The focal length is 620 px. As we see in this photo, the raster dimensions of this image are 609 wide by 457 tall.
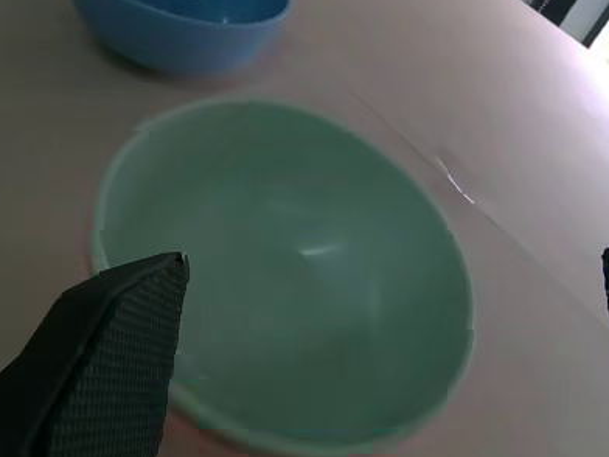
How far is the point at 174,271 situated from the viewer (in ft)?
0.331

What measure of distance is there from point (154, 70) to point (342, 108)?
0.397 feet

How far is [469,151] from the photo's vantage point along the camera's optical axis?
1.368 feet

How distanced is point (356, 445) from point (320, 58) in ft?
1.013

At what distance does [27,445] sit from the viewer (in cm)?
5.8

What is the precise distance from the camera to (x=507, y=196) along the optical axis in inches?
15.50

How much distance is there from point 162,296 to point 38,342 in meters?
0.024

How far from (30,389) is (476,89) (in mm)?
473

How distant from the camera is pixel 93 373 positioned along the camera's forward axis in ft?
0.226

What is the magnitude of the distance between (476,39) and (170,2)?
0.306 metres

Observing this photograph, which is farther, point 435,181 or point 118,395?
point 435,181

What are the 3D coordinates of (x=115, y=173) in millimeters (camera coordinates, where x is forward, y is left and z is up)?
(210, 64, 19)

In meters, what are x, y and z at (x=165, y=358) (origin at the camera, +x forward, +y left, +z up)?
(0.094, 0.021, -0.019)

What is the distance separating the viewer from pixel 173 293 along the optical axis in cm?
10.0

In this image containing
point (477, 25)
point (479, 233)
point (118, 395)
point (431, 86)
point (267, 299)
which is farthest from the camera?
point (477, 25)

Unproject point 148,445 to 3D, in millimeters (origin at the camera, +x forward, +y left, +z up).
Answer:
(85, 21, -29)

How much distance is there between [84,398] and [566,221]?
0.388 m

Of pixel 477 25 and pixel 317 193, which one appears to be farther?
pixel 477 25

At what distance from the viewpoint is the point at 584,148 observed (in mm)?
486

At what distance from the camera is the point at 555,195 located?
0.417 metres

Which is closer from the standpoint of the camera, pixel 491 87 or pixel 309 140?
pixel 309 140

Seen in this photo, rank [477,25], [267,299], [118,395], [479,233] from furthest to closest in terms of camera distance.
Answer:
1. [477,25]
2. [479,233]
3. [267,299]
4. [118,395]

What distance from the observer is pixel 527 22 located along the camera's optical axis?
0.663 meters
